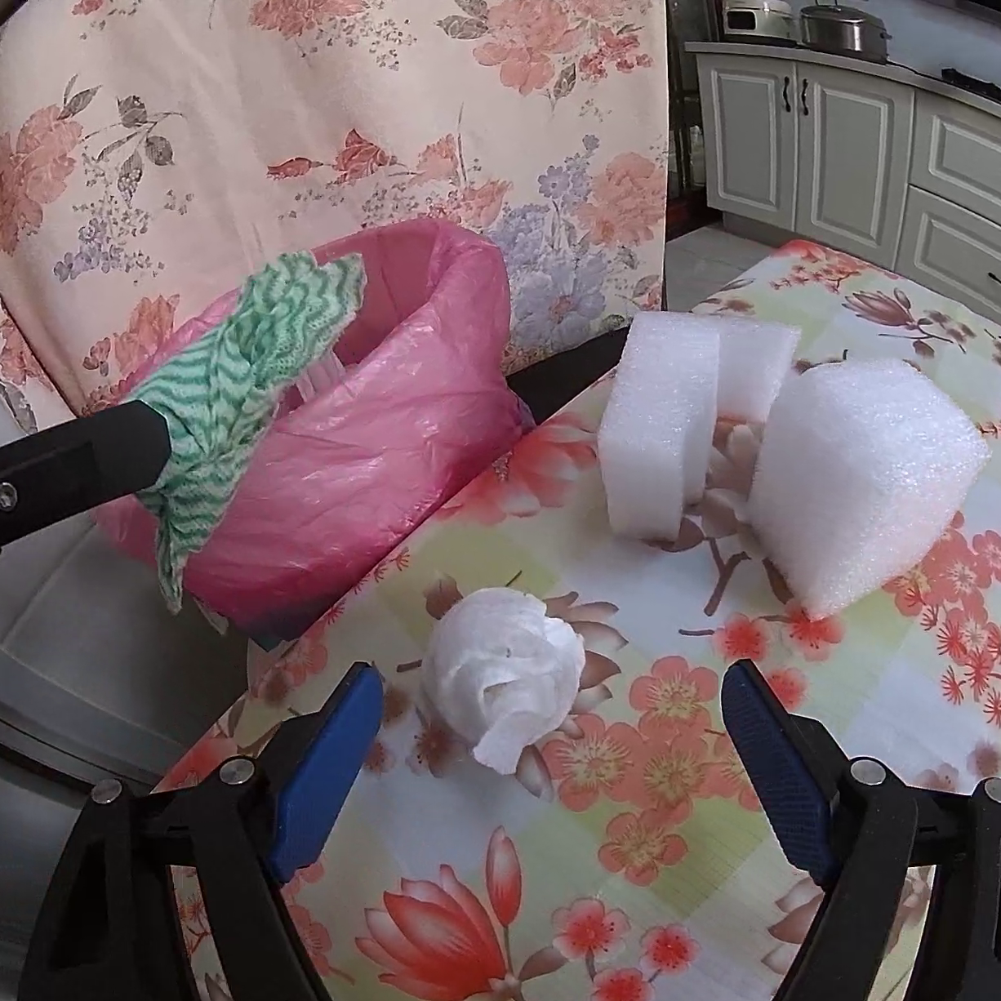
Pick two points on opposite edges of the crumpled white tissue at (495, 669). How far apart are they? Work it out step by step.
Physical size ≈ 4.5 cm
Opposite edges: (438, 619), (560, 725)
Apparent size = √((560 - 438)² + (725 - 619)²) = 162 px
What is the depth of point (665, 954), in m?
0.109
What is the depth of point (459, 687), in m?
0.121
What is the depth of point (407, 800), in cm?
15.2
